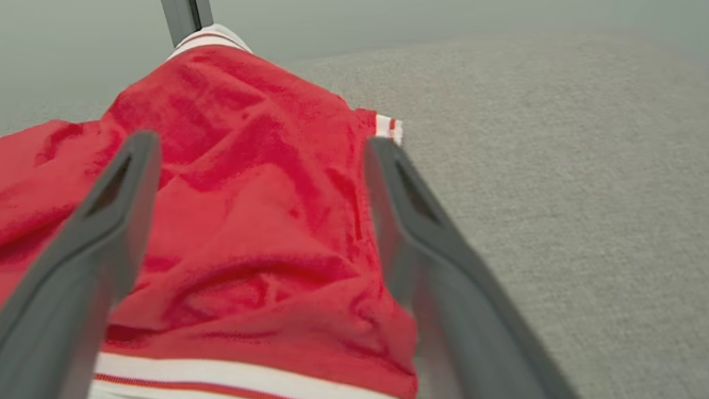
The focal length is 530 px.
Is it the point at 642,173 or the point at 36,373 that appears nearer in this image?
the point at 36,373

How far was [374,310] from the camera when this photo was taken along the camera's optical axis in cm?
19.2

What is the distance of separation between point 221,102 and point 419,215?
0.232 metres

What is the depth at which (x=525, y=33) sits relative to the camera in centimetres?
45.4

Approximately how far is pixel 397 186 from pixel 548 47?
0.380m

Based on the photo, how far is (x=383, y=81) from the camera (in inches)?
15.54

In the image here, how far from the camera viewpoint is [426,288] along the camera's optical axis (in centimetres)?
8.2

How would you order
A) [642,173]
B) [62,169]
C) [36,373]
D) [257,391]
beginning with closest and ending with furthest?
1. [36,373]
2. [257,391]
3. [62,169]
4. [642,173]

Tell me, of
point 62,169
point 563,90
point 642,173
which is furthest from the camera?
point 563,90

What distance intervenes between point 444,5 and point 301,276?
1.920 ft

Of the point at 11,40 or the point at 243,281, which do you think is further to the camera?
the point at 11,40

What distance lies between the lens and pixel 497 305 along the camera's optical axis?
0.253 feet

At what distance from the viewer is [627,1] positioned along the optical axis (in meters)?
0.726

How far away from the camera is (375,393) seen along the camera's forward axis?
193 mm

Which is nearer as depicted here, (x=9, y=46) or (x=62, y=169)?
(x=62, y=169)

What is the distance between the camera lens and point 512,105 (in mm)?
353

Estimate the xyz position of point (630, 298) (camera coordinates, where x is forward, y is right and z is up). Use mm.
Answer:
(242, 113, -39)

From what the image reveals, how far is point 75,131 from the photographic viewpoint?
1.048 ft

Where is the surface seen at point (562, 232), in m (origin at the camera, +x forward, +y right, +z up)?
(0.269, 0.097, -0.014)

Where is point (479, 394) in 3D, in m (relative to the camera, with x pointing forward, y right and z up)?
(0.069, 0.014, -0.023)

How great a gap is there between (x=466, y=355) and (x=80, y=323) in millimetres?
51

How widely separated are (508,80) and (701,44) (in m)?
0.557

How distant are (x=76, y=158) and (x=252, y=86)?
0.110 metres
